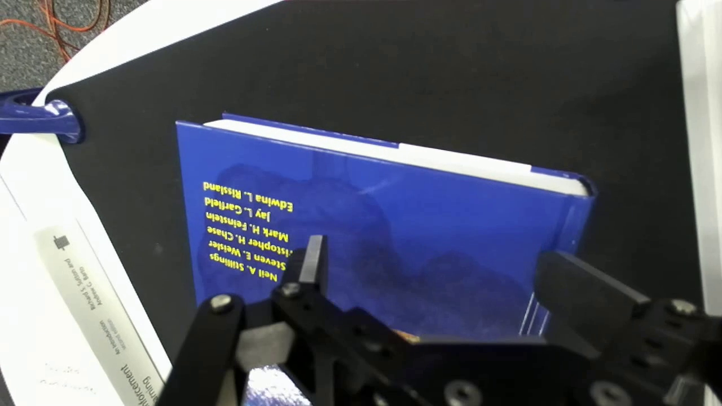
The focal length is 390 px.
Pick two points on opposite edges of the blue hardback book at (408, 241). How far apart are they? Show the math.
Real size ~ 17.2 cm
Opposite edges: (185, 204), (535, 263)
Size in the image = sqrt((535 - 185)**2 + (263 - 204)**2) = 355 px
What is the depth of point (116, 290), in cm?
33.9
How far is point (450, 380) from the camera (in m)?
0.075
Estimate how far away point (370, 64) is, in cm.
18.0
